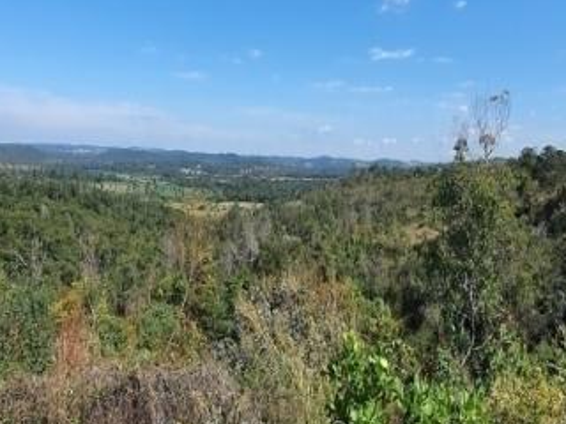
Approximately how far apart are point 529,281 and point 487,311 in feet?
36.6

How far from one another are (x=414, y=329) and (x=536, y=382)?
22768 mm

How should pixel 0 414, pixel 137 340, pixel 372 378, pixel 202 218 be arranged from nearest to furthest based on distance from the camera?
pixel 372 378 → pixel 0 414 → pixel 137 340 → pixel 202 218

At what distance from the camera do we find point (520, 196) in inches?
1381

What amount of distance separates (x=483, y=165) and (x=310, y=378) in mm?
6543

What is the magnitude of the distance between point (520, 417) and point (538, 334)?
61.7 ft

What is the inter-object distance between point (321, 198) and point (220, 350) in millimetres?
53421

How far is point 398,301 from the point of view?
29.7 metres

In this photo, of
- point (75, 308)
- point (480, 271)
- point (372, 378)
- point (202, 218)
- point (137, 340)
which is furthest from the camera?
point (202, 218)

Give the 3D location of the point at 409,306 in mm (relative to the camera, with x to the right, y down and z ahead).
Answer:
(5563, 4196, 28944)

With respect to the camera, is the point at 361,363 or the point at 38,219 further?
the point at 38,219

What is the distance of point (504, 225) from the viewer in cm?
1098

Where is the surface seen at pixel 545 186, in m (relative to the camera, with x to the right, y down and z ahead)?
(14.16, -1.36, 35.65)

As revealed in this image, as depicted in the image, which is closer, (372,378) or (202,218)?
(372,378)

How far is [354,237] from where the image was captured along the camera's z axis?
39496 mm

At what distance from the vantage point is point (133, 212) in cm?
6176

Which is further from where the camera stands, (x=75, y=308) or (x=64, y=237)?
(x=64, y=237)

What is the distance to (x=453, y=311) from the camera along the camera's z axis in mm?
11652

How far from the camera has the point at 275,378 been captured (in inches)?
215

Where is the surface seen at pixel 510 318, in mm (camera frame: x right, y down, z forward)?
(3835, 1817, 11123)

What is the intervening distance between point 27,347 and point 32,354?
70cm

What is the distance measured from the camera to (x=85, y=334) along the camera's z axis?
11.1 metres

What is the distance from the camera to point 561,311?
69.8 feet
